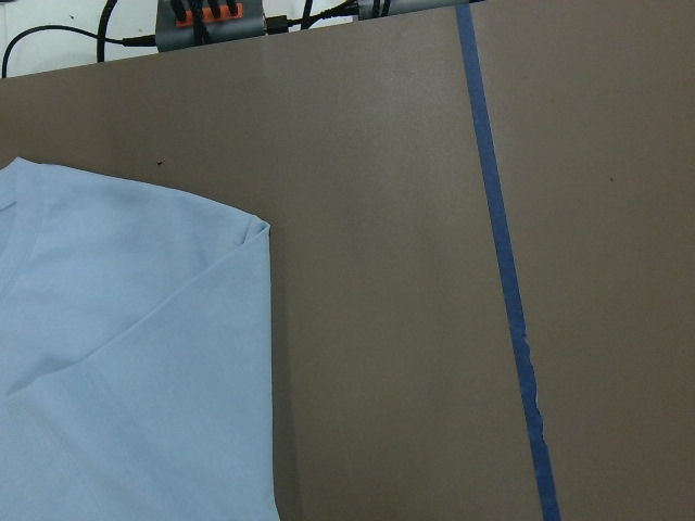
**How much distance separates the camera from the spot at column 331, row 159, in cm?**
I'd say 33.5 cm.

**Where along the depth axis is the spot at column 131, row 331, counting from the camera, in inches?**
Somewhere near 12.6 in.

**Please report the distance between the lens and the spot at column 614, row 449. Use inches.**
I'd say 11.9 in.

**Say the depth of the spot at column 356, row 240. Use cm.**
Close to 32.7 cm.

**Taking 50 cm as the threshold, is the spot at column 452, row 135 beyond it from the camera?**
no

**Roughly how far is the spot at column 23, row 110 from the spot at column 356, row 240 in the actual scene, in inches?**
I'd say 9.8 in.

